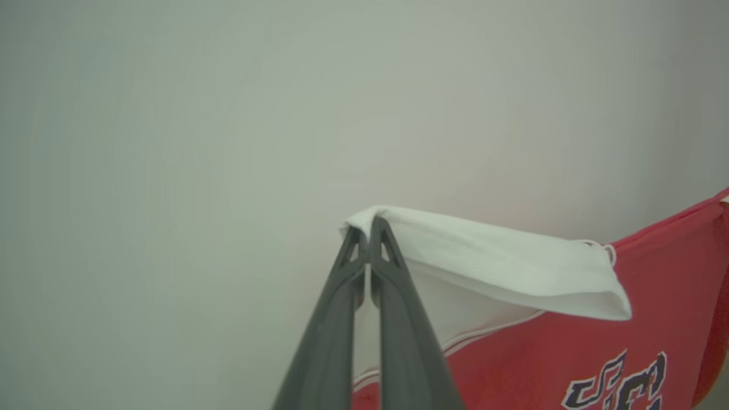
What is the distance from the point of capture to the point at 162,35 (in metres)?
0.199

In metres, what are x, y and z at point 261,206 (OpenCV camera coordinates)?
(-0.085, 0.008, 0.236)

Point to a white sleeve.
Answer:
[501, 267]

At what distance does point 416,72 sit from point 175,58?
7.39 inches

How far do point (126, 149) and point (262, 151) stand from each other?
0.102 m

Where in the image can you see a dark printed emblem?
(618, 385)

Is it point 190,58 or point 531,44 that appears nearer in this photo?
point 190,58

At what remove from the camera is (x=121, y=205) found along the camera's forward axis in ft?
0.710

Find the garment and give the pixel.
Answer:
(569, 353)

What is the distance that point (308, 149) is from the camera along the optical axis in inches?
9.15

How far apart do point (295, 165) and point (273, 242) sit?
70 millimetres

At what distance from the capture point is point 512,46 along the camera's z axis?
0.245 m

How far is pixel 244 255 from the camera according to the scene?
0.241 meters

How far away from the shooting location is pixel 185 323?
241mm

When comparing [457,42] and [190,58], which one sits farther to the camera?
[457,42]

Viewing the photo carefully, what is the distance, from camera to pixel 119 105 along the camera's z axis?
20.2 cm

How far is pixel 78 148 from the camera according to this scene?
0.663 feet

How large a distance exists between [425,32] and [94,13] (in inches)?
9.82

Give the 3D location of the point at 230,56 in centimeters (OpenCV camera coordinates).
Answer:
(-10.0, -10.8, 21.1)
